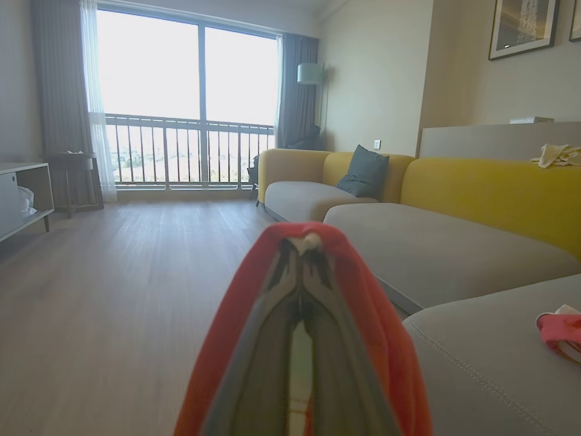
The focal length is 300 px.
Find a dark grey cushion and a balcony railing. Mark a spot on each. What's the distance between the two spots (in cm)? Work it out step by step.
Dark grey cushion: at (367, 171), depth: about 210.5 cm
Balcony railing: at (183, 146), depth: about 329.9 cm
Gap across the image: about 185.9 cm
Depth gap = 329.9 - 210.5 = 119.4 cm
Total distance = sqrt(gap across the image^2 + depth gap^2) = sqrt(185.9^2 + 119.4^2) = 220.9 cm
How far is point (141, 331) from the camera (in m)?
1.070
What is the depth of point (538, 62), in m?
1.719
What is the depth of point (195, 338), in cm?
104.7
